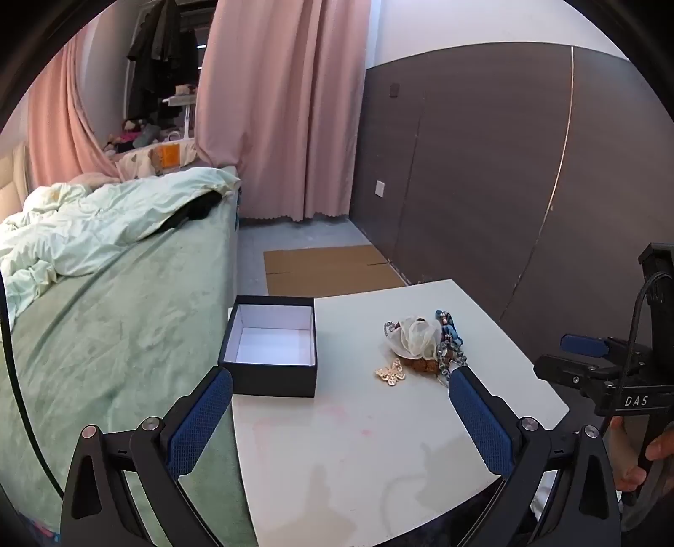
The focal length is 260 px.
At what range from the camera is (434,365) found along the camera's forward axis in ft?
1.016

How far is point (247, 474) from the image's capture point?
193 mm

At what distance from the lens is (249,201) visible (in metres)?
1.534

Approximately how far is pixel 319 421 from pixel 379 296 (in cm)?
25.6

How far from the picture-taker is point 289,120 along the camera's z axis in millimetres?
1302

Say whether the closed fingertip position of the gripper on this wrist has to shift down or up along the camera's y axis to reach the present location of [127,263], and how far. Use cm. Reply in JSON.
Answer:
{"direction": "up", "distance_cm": 10.4}

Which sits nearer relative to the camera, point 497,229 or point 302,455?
point 302,455

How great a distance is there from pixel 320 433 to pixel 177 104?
6.280 feet

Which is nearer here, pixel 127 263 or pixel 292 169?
pixel 127 263

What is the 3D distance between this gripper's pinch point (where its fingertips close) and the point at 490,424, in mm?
82

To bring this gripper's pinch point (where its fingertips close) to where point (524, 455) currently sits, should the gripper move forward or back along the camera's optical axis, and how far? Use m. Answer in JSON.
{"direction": "back", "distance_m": 0.084}

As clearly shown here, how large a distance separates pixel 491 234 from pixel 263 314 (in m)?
0.773

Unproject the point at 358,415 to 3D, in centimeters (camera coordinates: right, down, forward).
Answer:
(2.2, 13.7, 26.7)

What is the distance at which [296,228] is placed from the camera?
1724 millimetres

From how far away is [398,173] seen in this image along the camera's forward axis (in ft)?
3.994

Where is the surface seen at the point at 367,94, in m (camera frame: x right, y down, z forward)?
(0.184, -1.314, 1.338)

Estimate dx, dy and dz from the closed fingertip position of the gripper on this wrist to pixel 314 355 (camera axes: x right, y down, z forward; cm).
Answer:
(-2.6, 3.0, 13.4)

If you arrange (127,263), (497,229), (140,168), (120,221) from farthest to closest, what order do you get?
(140,168) → (497,229) → (120,221) → (127,263)

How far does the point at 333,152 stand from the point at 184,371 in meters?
1.593

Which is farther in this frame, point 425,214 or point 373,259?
point 373,259

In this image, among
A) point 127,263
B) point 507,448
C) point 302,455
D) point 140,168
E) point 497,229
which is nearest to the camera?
point 507,448

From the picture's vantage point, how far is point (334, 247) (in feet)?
5.037

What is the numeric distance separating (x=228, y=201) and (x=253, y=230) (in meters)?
0.806

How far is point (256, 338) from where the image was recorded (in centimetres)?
33.9

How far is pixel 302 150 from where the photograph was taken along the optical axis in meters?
1.413

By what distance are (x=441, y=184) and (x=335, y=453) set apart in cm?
103.3

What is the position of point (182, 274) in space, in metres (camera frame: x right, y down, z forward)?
(-0.313, -0.037, 0.450)
